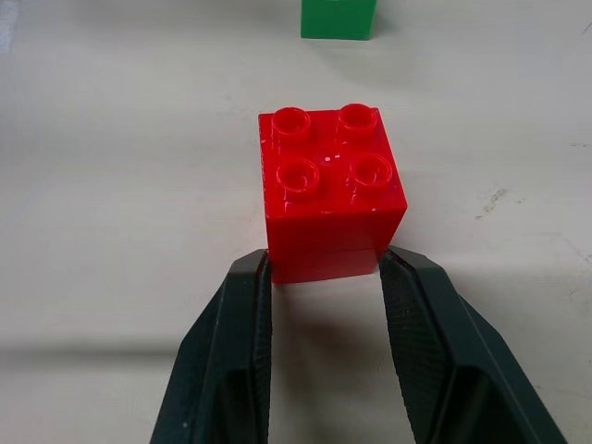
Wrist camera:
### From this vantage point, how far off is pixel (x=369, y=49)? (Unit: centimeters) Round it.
It's roughly 16 centimeters from the lens.

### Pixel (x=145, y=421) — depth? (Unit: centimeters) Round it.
Maybe 9 centimeters.

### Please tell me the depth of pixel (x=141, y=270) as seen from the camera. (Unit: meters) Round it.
It's roughly 0.10 meters from the lens.

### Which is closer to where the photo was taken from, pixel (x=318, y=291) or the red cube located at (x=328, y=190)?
The red cube located at (x=328, y=190) is nearer the lens.

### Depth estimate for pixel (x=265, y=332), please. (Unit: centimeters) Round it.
Looks like 7 centimeters.

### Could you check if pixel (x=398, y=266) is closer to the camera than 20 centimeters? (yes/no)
yes

